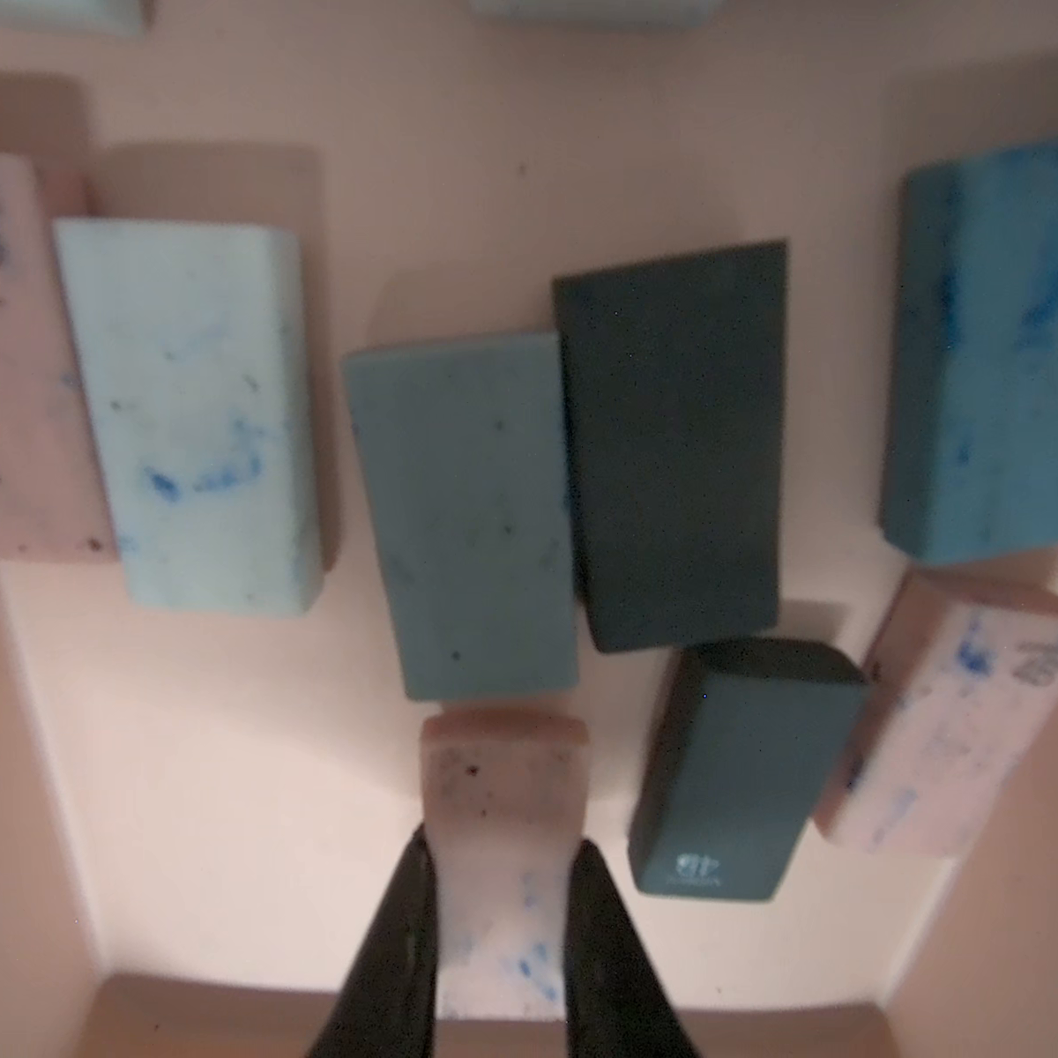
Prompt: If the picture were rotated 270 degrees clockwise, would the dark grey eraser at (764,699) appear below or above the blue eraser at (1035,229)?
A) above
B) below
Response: B) below

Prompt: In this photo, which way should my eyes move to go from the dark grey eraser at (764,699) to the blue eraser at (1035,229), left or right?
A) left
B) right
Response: B) right

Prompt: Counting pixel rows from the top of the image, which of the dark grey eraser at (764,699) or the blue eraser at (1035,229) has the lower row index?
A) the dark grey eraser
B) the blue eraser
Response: B) the blue eraser

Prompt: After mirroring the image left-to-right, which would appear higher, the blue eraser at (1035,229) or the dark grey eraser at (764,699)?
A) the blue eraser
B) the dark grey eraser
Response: A) the blue eraser

